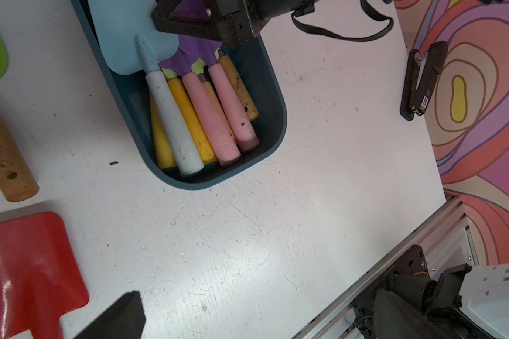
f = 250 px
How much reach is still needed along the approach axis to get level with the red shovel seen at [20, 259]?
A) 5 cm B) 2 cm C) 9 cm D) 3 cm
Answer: C)
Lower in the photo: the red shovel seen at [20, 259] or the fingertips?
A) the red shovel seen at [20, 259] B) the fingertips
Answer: B)
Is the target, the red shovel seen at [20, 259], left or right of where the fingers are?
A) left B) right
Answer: A)
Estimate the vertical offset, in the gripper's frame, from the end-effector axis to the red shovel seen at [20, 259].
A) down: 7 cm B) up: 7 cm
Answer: A)
